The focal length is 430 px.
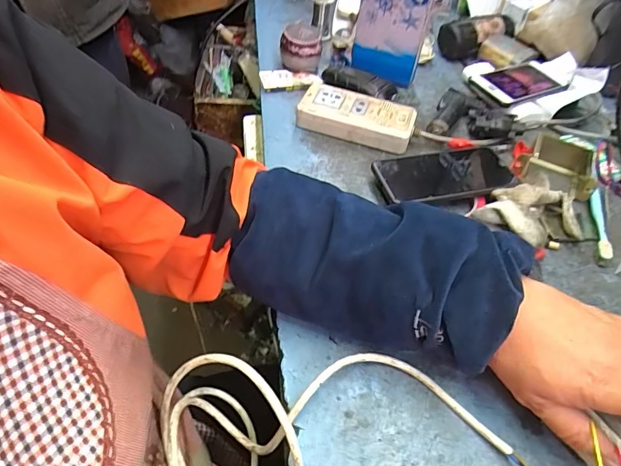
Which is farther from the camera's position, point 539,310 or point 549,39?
point 549,39

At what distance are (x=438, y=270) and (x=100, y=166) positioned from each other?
0.744ft

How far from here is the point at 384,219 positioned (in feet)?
1.134

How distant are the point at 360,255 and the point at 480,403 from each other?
0.512 ft

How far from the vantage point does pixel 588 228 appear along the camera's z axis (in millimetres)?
480

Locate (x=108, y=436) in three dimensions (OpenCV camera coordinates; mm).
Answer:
(-106, 106, 230)

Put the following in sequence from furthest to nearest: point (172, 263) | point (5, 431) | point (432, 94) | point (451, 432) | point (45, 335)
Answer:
point (432, 94) → point (172, 263) → point (451, 432) → point (45, 335) → point (5, 431)

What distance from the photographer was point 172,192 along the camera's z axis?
0.295 m

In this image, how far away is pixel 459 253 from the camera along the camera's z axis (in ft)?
0.995

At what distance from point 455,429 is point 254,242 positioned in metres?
0.209

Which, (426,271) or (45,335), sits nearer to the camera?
(45,335)

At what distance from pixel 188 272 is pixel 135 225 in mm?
83

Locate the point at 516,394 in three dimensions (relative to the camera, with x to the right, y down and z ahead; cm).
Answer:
(14.5, 11.4, 29.9)

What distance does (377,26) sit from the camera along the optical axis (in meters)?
0.603

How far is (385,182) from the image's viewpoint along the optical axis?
0.477m

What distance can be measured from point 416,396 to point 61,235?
0.273 m

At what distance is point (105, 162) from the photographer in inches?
10.21

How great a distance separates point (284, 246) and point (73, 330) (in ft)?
0.501

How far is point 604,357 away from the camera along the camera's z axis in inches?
10.70

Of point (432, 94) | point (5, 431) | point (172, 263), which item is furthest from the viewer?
point (432, 94)

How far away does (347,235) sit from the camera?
327 mm

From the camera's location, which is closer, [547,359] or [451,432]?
[547,359]

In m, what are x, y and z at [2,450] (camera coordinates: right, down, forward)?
(-0.127, 0.089, 0.183)
